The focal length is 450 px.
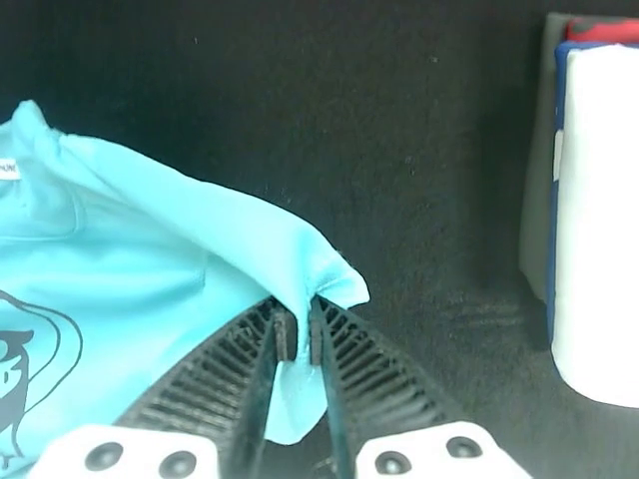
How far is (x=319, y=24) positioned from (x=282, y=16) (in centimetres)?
2.1

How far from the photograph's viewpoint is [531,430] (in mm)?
248

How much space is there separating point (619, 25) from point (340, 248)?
168 millimetres

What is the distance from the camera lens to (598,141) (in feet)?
0.585

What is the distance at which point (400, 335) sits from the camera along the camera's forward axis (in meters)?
0.249

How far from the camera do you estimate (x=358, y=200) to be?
246 mm

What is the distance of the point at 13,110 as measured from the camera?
9.76 inches

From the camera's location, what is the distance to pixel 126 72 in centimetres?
24.6

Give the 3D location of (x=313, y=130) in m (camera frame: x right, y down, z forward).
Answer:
(-0.012, -0.060, 0.245)

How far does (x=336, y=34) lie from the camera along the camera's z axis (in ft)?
0.790

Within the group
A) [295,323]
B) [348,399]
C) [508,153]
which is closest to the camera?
[348,399]

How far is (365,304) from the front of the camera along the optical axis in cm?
24.9

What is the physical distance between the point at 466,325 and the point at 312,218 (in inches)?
4.07

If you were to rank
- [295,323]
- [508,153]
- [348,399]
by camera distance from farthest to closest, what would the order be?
[508,153] > [295,323] > [348,399]

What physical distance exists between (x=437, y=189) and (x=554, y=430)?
147 millimetres

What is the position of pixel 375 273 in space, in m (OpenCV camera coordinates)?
(0.022, 0.019, 0.248)

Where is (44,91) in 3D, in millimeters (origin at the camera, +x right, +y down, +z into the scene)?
(-159, -82, 247)

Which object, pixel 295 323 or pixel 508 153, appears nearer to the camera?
pixel 295 323

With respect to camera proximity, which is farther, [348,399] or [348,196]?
[348,196]

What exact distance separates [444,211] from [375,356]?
152 millimetres

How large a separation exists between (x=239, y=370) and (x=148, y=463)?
0.033 metres

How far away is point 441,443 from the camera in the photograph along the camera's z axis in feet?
0.254

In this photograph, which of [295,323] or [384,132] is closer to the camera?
[295,323]
